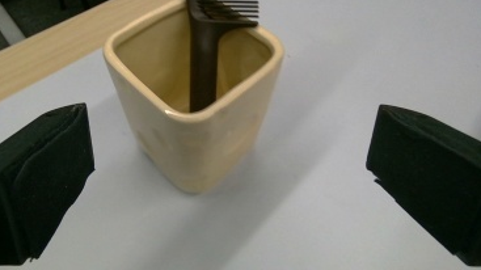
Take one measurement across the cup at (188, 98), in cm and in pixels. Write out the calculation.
Actual size ~ 10.2 cm
Edges: (108, 70), (260, 123)
Size in the image = sqrt((260 - 108)**2 + (123 - 70)**2) = 161 px
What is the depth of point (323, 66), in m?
0.302
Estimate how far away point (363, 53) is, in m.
0.315
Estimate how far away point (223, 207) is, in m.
0.216
